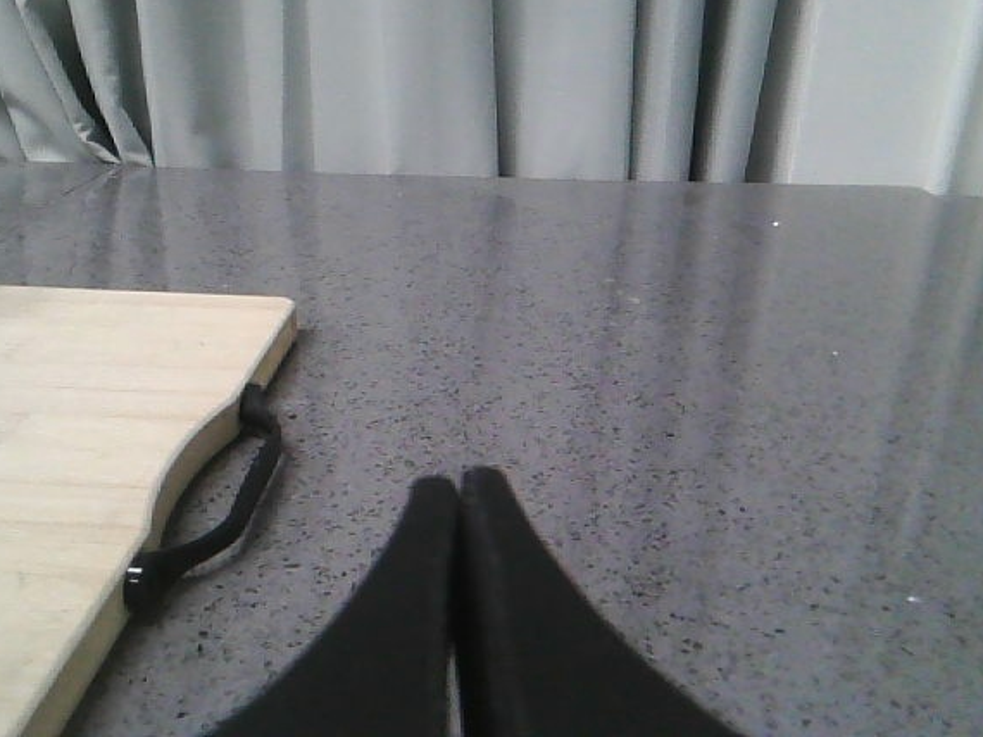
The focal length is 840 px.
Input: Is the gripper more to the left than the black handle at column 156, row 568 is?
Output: No
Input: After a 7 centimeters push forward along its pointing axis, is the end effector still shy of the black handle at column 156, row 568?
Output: Yes
